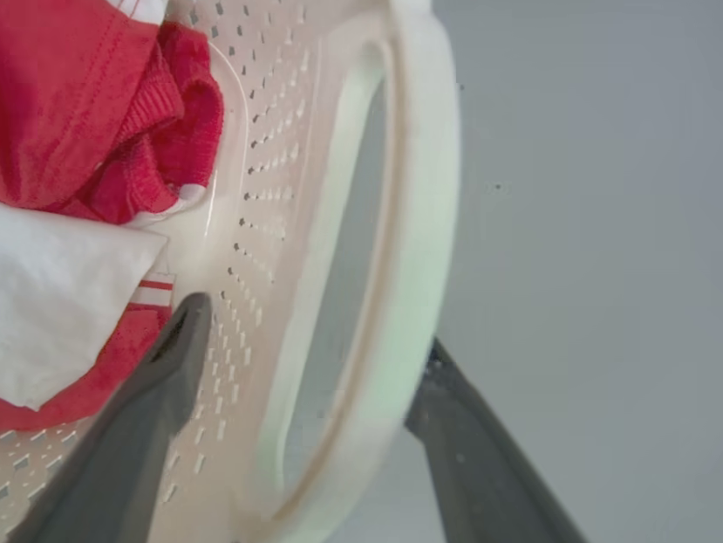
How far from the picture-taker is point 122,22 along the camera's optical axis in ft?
0.560

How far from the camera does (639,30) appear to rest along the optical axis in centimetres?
30.2

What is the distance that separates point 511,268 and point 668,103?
152 mm

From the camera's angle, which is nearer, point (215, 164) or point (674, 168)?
point (215, 164)

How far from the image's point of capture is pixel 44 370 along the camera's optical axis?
0.543 feet

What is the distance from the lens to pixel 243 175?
19.9 cm

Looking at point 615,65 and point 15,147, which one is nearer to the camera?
point 15,147

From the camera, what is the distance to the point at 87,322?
0.172 meters

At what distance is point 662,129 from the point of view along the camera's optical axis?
1.033 feet

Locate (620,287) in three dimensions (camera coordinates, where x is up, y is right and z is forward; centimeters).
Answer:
(-1.1, 17.4, 32.2)

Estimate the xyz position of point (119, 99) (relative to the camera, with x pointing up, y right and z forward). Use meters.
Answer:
(0.076, -0.106, 0.175)

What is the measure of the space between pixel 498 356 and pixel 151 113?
254 millimetres

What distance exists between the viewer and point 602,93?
301 mm

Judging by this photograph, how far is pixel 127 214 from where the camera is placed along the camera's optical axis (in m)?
0.193

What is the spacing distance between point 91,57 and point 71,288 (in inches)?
3.88

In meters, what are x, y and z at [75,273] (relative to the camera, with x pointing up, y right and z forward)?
(-0.001, -0.122, 0.165)

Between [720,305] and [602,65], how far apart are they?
0.635 feet

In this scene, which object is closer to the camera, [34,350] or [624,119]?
[34,350]

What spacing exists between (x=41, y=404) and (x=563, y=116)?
335 millimetres

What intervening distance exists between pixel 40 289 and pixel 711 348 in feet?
1.419

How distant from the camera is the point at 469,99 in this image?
0.906 ft
